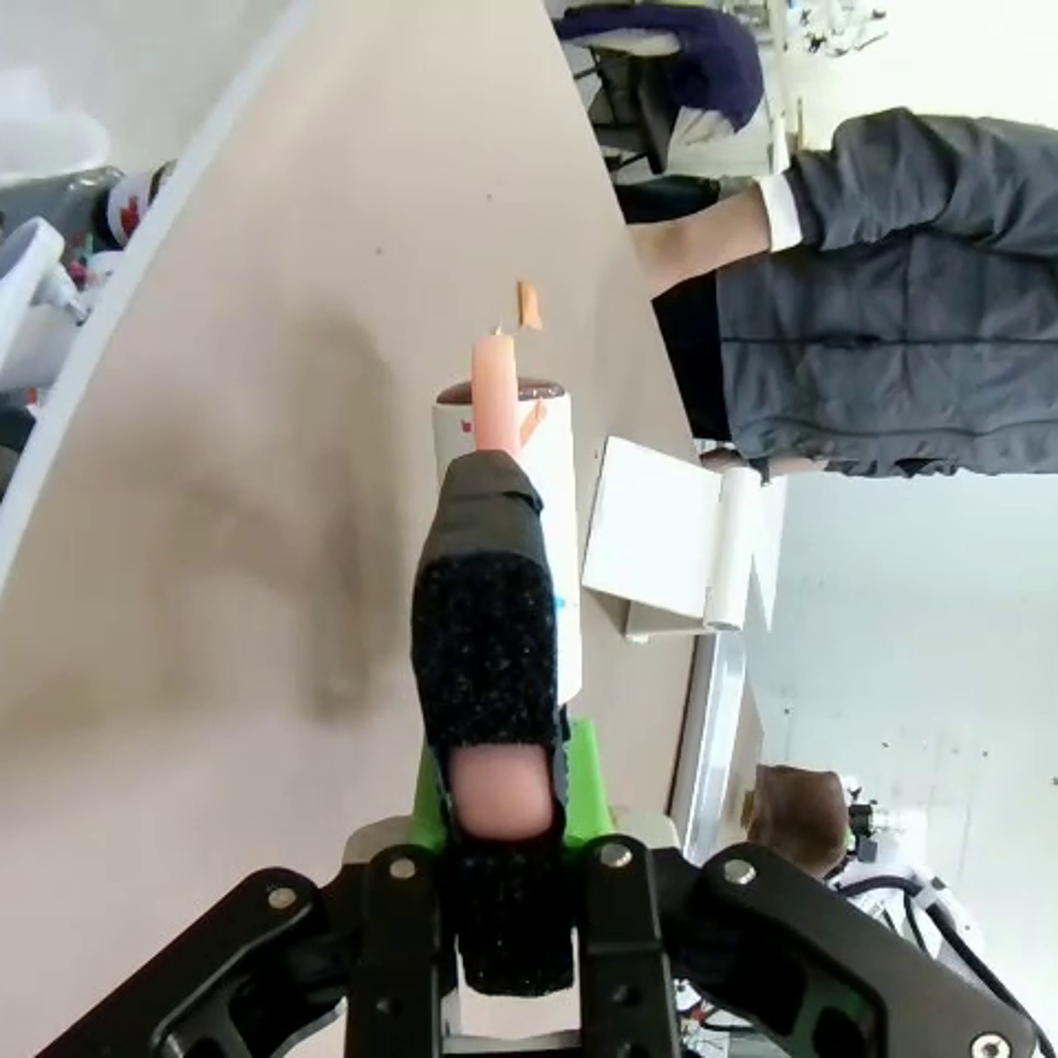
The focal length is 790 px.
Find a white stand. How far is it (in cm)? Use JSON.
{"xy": [677, 538], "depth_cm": 49.7}
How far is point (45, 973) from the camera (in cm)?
15.2
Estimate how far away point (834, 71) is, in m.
2.07
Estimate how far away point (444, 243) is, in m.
0.29
